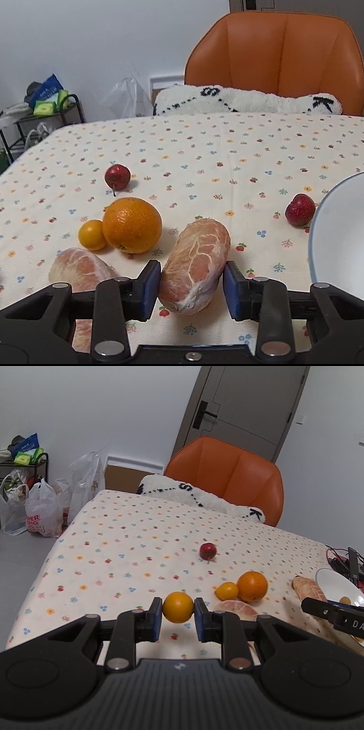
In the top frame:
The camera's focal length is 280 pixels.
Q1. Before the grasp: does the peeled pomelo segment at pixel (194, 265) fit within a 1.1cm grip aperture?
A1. nope

